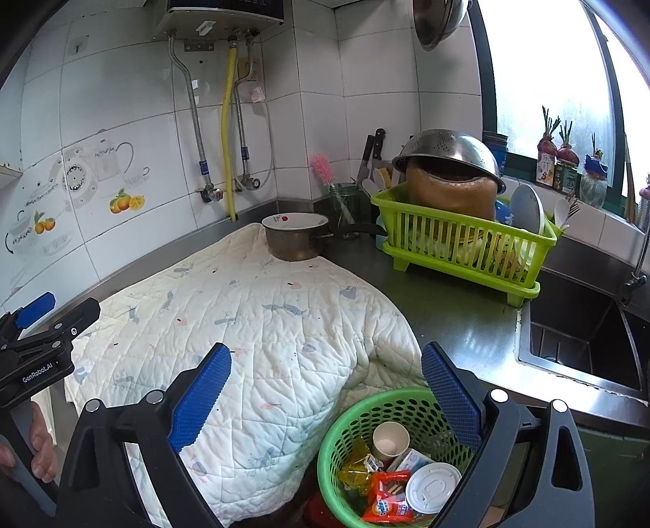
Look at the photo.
> Say how far the paper cup at 390,441 is from the spot at pixel 261,461.
10.0 inches
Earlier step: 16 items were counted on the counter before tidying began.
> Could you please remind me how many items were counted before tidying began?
16 items
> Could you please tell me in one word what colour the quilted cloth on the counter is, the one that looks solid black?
White
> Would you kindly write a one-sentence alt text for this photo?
A two-armed gripper setup reaches over a kitchen counter with a quilted cloth, a pot, a dish rack and a basket of packaging.
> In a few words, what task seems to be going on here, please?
Tidying up a kitchen counter
